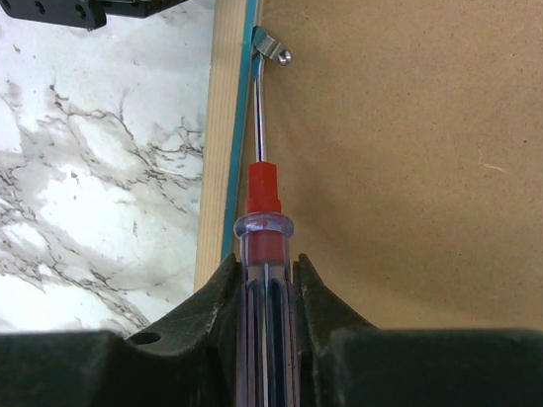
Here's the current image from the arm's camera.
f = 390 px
- the surface at (x=368, y=67) depth (from camera) (centimetres): 15.6
- nearest to cam (the surface at (x=397, y=325)|the surface at (x=419, y=76)): surface at (x=419, y=76)
- direct distance the surface at (x=501, y=172)–the surface at (x=51, y=11) (centimetres): 15.7
